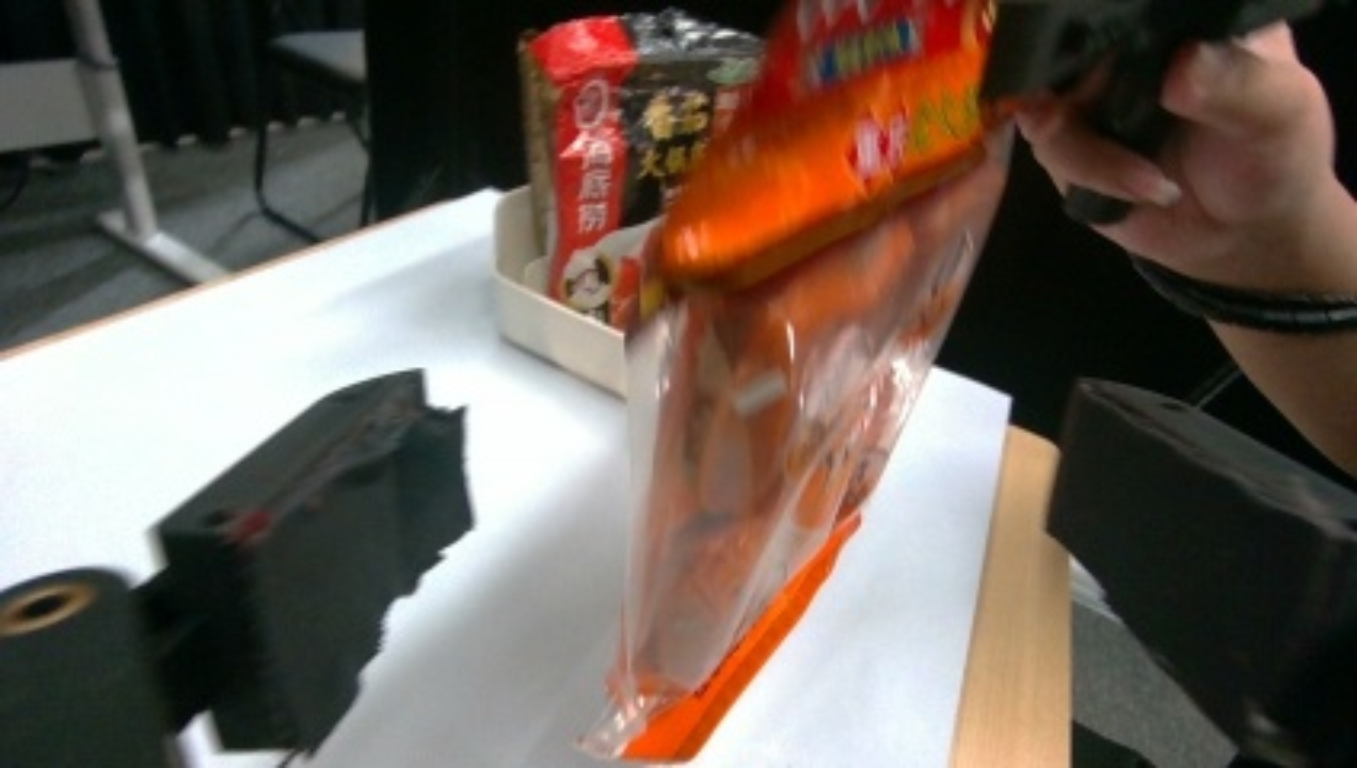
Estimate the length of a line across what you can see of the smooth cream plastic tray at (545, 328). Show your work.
Real size ~ 11.6 cm
Edges: (493, 228), (592, 382)
Size in pixels = sqrt((592 - 493)**2 + (382 - 228)**2) = 183 px
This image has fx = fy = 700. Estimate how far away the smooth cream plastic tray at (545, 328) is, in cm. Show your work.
Distance = focal length * real size / size in pixels = 700 * 11.6 / 183 = 44.4 cm
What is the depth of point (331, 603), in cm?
7.0
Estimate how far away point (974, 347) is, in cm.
68.3
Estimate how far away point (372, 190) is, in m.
1.485
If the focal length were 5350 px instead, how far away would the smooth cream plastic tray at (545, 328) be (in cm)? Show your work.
Distance = focal length * real size / size in pixels = 5350 * 11.6 / 183 = 339.1 cm
